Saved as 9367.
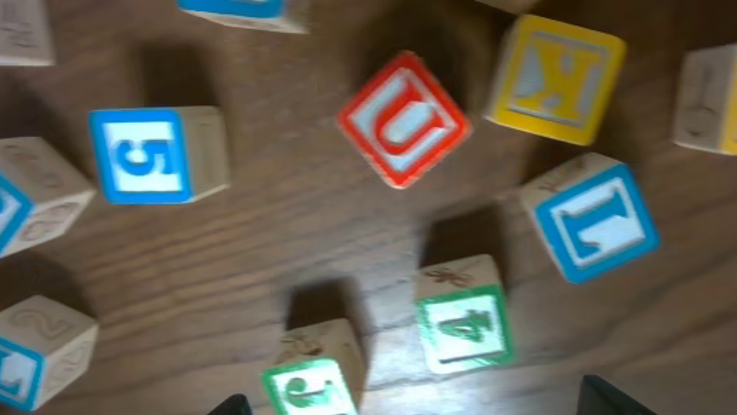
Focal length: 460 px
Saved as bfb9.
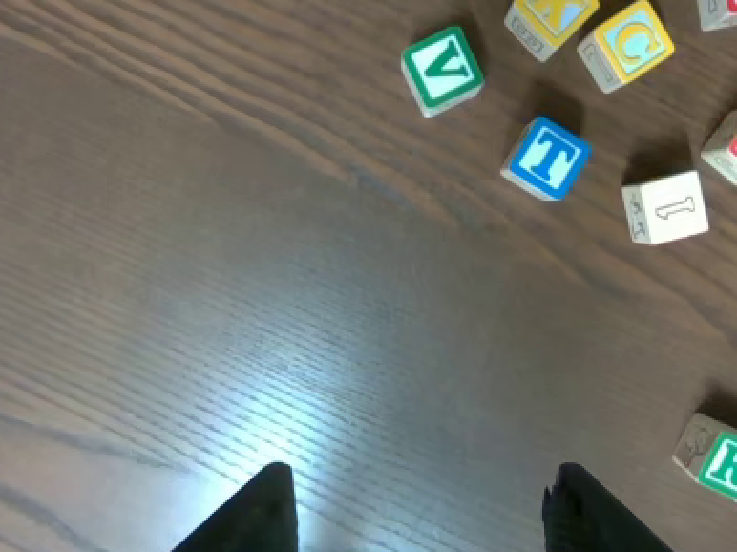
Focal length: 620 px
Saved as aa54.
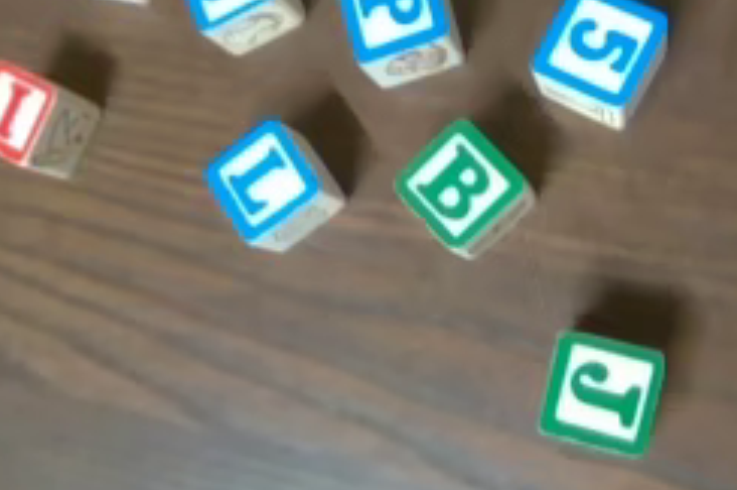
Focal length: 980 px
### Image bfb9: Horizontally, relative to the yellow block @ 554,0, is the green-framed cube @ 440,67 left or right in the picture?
left

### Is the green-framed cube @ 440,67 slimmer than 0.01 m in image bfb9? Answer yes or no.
No.

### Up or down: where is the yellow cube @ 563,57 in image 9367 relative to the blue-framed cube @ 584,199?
up

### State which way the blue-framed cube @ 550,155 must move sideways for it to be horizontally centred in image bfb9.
left

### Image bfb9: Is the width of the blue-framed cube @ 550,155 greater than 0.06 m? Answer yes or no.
No.

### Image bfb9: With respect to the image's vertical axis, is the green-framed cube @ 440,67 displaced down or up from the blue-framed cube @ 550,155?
up

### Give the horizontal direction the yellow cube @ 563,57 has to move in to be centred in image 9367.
left

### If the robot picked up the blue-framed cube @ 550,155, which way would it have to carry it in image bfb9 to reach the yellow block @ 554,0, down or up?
up

